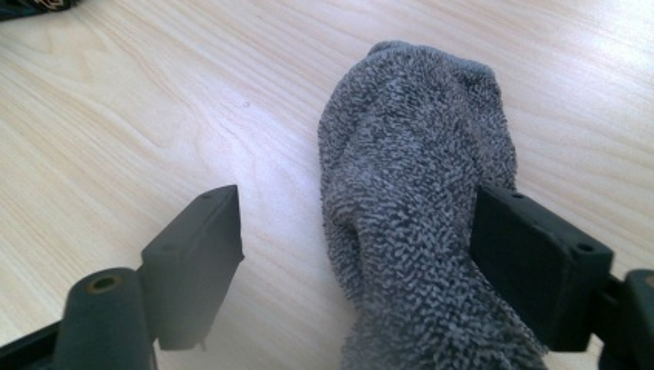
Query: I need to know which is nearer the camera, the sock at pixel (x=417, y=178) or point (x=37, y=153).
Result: the sock at pixel (x=417, y=178)
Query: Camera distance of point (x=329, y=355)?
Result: 14.4 centimetres
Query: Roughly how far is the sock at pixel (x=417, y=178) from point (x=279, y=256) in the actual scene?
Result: 8.8 centimetres
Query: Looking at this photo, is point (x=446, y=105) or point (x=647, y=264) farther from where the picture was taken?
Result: point (x=647, y=264)
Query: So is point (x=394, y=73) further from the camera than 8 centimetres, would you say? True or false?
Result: true
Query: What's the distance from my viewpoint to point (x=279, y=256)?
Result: 16.0 centimetres
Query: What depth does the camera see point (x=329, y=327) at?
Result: 14.8 centimetres
